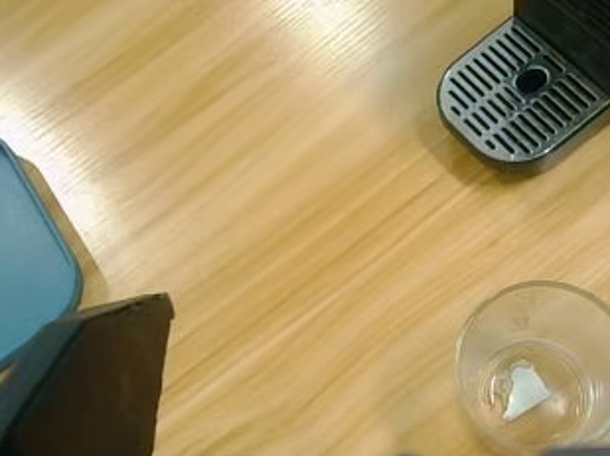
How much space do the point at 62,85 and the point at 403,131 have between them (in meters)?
0.25

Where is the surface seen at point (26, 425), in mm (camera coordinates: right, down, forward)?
(-37, 26, 81)

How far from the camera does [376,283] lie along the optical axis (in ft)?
1.12

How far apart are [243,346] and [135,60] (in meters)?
0.23

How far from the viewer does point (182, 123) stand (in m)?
0.43

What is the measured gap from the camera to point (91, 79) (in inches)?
18.59

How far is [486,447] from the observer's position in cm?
28.3

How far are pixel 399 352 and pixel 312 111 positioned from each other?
6.84 inches

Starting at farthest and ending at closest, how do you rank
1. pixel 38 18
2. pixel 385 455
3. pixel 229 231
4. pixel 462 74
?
1. pixel 38 18
2. pixel 229 231
3. pixel 462 74
4. pixel 385 455

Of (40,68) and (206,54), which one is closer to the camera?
(206,54)

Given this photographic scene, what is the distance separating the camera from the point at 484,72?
0.35 m

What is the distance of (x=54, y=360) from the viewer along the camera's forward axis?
92mm

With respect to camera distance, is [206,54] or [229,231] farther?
[206,54]

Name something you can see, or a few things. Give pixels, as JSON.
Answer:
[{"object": "clear glass tumbler", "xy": [547, 366]}]

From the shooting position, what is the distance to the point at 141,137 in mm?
437

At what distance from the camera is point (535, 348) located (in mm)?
294

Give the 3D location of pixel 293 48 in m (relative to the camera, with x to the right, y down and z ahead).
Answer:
(-0.006, -0.120, 0.434)

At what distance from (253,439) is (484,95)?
237mm
